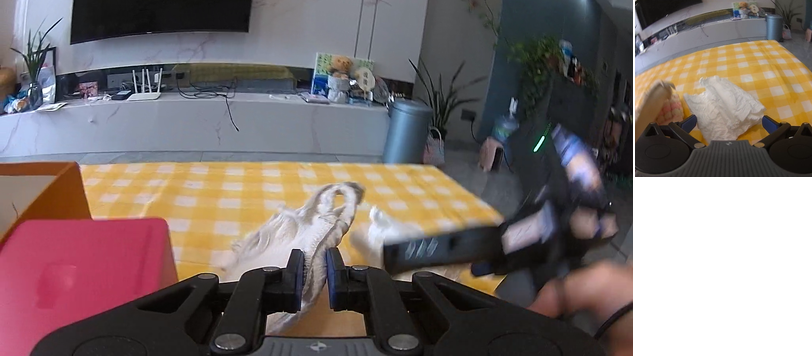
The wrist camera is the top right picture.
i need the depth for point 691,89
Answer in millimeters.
256
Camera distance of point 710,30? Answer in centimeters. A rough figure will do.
123
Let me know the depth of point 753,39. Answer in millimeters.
1271
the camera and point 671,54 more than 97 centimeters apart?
Yes
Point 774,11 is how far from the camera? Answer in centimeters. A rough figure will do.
116
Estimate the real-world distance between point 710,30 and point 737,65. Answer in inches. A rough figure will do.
48
